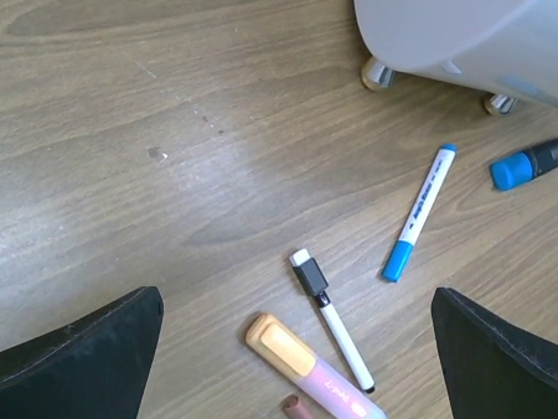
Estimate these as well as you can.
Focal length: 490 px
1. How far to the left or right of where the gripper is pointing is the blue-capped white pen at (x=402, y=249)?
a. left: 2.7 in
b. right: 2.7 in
b. right: 2.7 in
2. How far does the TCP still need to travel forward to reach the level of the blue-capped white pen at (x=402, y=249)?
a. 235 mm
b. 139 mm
b. 139 mm
